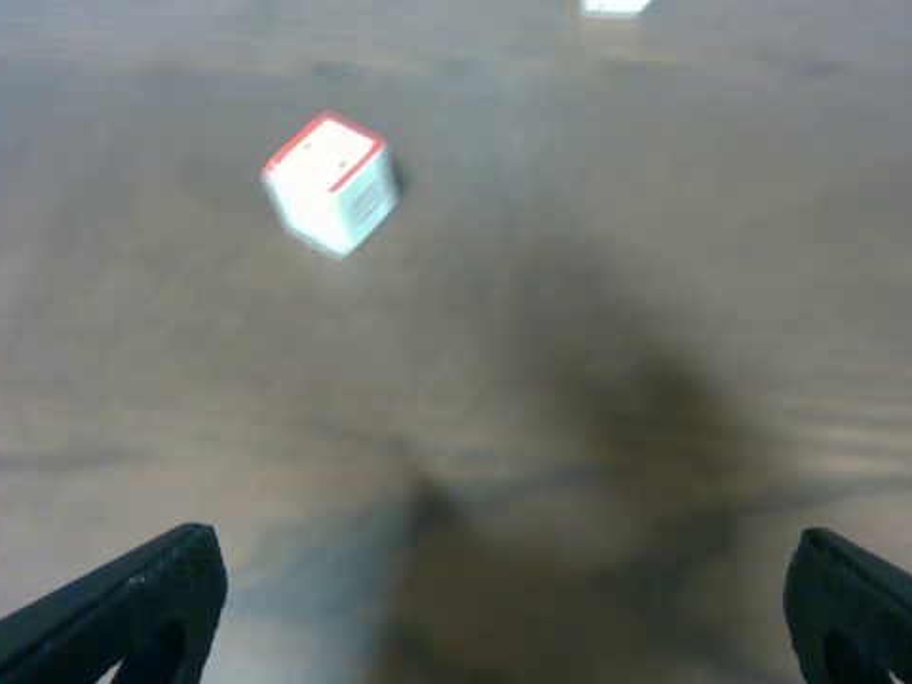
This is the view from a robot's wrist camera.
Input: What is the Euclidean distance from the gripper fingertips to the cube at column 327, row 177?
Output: around 6.0 inches
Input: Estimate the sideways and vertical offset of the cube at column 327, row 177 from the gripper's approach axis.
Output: 2.2 inches left, 1.2 inches up
